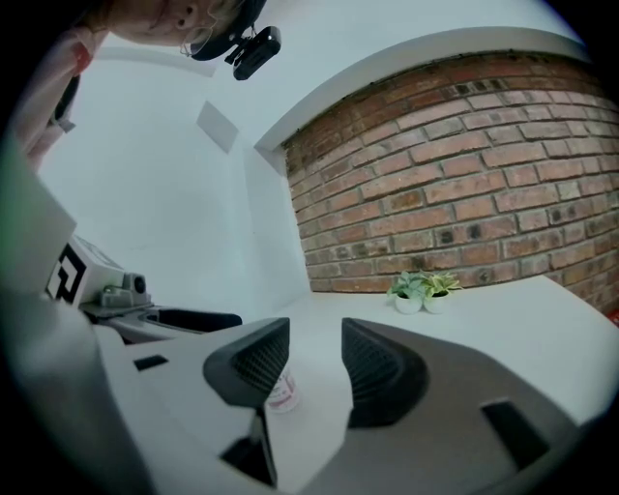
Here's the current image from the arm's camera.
[request] Need to know if the spot at 342,243 is further from the camera than the spot at 320,273.
[reply] no
[request] Need to know if the spot at 397,132 is further from the camera than the spot at 325,129.
[reply] no
[request] Need to know if the spot at 350,308 is further from the camera than the spot at 234,134.
[reply] no
[request] What is the depth value of the spot at 302,280, in cm?
[reply] about 60.1 centimetres
[request] Measure how far the spot at 397,132 and the spot at 320,273 are from each other. I need it in cm.
[reply] about 54.8 centimetres
